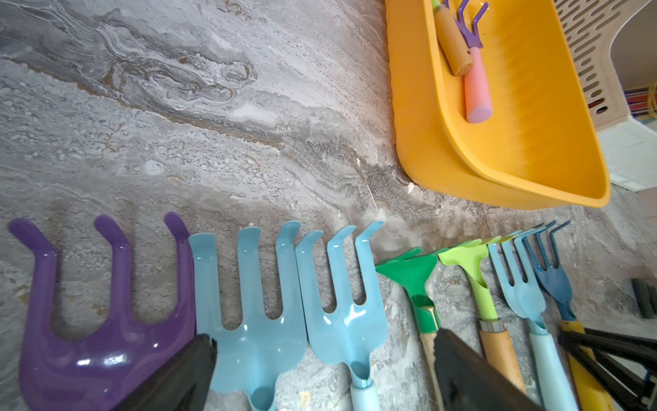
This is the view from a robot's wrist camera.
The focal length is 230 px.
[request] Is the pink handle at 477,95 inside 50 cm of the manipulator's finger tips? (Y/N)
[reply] Y
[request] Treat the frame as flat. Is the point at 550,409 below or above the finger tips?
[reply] below
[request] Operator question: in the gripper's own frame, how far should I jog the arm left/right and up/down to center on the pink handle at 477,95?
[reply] right by 18.0 cm, up by 7.9 cm
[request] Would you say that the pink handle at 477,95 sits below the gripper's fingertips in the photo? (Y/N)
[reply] N
